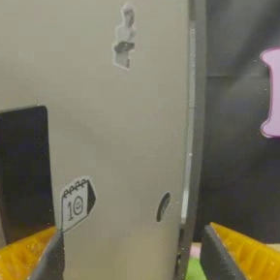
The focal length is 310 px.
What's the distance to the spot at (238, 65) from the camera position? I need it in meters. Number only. 0.891
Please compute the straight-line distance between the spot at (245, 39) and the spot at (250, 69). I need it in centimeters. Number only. 10.6
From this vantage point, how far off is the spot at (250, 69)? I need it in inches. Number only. 34.7
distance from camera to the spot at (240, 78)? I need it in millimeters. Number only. 899
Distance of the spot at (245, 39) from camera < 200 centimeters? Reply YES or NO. YES.
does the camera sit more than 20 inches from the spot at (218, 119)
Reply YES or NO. YES.
